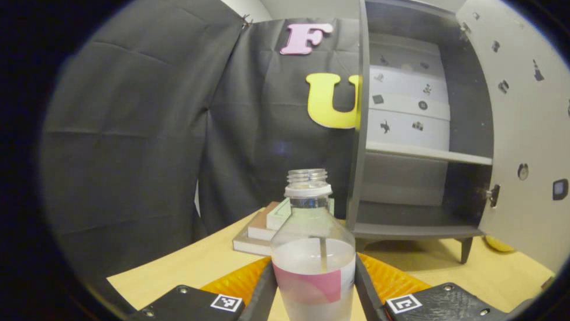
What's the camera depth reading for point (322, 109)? 832 mm
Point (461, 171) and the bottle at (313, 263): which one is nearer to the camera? the bottle at (313, 263)
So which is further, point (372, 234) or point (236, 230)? point (236, 230)
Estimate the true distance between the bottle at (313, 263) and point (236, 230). 608 mm
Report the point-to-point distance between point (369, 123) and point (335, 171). 288 mm
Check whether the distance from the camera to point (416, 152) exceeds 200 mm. yes
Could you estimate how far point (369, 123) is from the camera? 637 mm
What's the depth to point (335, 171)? 804 mm
